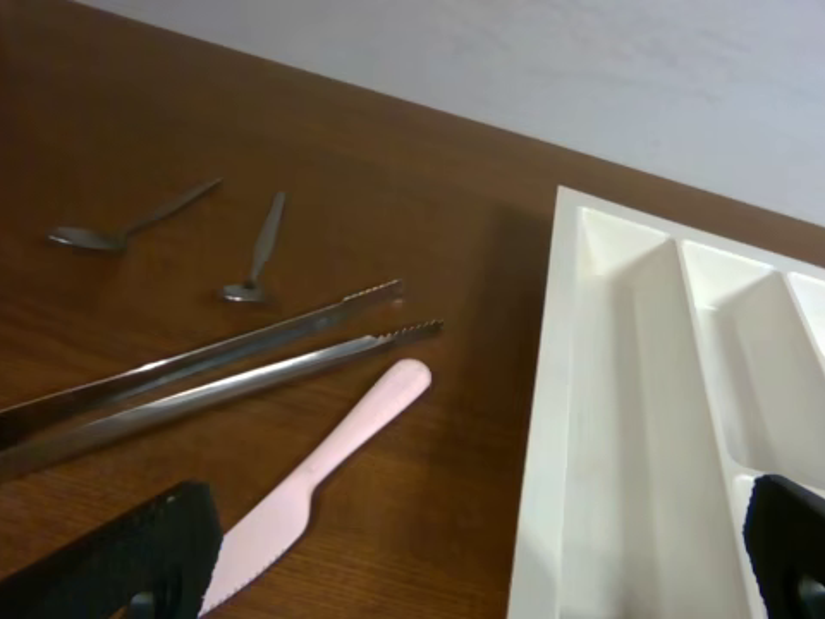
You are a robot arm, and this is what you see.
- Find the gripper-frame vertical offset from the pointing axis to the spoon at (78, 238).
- 31 mm down
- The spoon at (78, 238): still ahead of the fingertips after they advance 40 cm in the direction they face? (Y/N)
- N
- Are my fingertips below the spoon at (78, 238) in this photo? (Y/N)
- Y
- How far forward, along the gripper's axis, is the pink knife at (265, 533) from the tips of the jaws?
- 90 mm
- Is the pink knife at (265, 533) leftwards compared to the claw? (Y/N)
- Y
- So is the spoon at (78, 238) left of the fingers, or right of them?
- left
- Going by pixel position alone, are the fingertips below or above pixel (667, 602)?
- above
